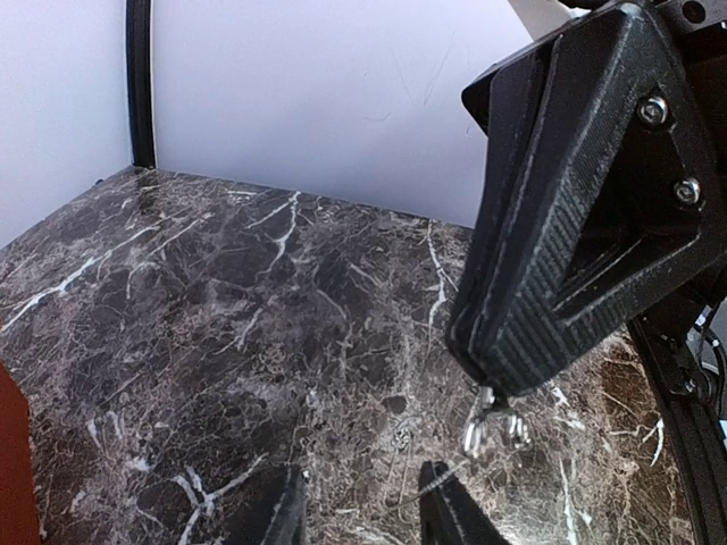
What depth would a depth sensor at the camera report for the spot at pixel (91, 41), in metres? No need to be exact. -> ~0.40 m
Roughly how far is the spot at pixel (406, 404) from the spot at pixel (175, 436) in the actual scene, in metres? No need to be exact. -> ~0.15 m
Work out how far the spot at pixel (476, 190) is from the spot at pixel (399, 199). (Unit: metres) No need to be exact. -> ~0.11 m
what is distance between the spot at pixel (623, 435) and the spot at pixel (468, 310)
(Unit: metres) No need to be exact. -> ~0.28 m
